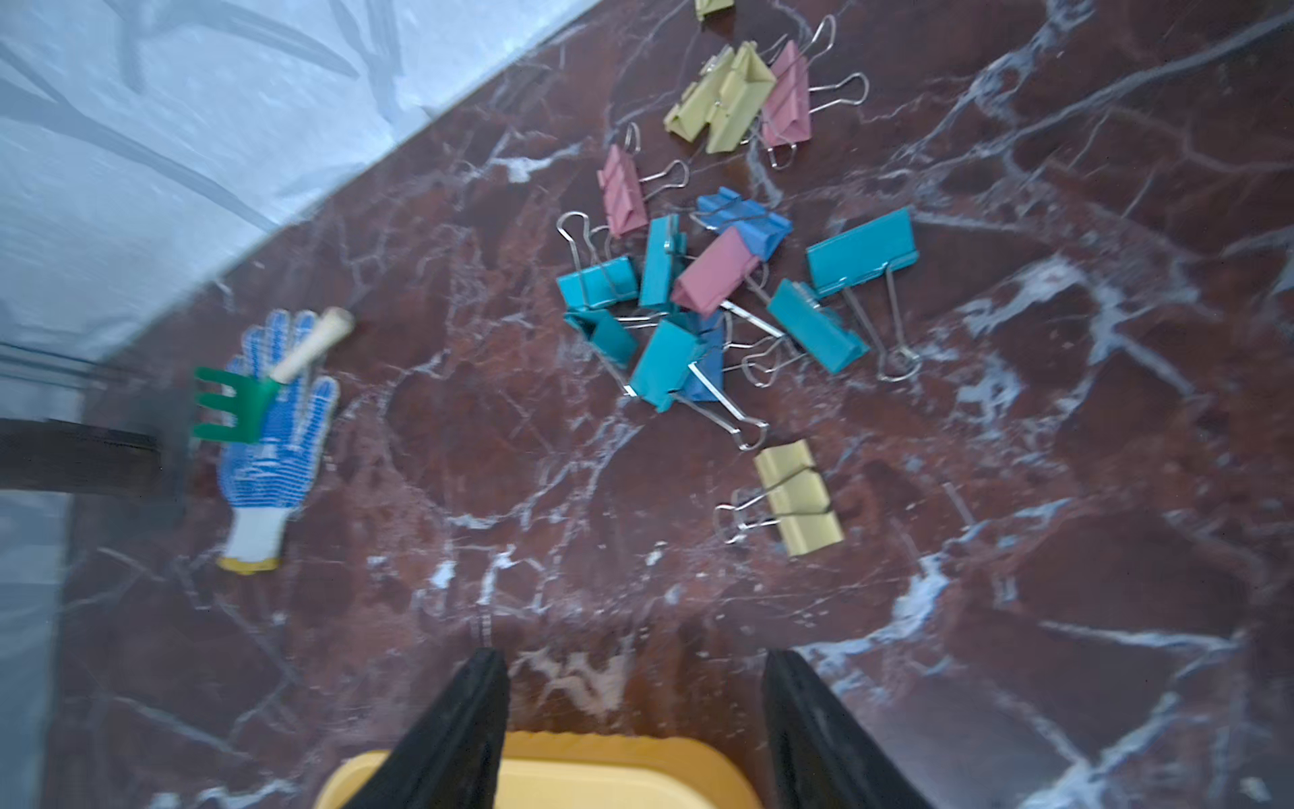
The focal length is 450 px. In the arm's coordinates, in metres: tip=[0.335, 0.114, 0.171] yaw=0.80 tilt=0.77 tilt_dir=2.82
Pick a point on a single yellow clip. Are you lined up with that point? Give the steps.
Single yellow clip: at (797, 497)
Spot straight below the gripper: (756, 574)
Offset right in the picture ≈ 0.024 m
Offset up in the picture ≈ 0.037 m
Picture right, in the arm's axes = (cos(yaw), sin(yaw)) = (cos(0.80), sin(0.80)) = (0.697, 0.717)
Picture up, in the arm's axes = (-sin(yaw), cos(yaw)) = (-0.717, 0.697)
Move = offset right × picture right + offset up × picture up = 0.024 × (0.697, 0.717) + 0.037 × (-0.717, 0.697) = (-0.010, 0.043) m
New position = tip + move = (0.335, 0.114) + (-0.010, 0.043) = (0.325, 0.157) m
Distance to move = √((-0.010)² + 0.043²) = 0.044 m
Lined up (within 0.02 m)? 0.044 ≥ 0.02, so no
